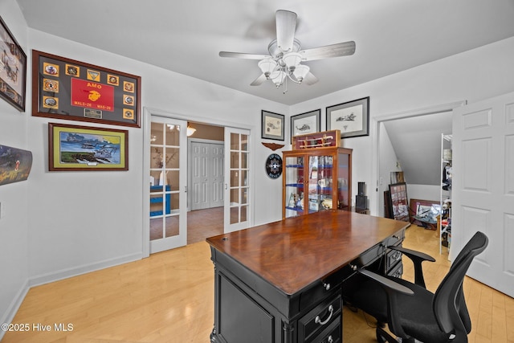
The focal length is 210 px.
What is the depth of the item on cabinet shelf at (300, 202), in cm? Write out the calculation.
Edge pixels: (302, 191), (301, 210)
Real size ~ 35.7 cm
Size in pixels = sqrt((302 - 301)**2 + (210 - 191)**2) = 19 px
Distance = focal length * real size / size in pixels = 210 * 35.7 / 19 = 394.6 cm
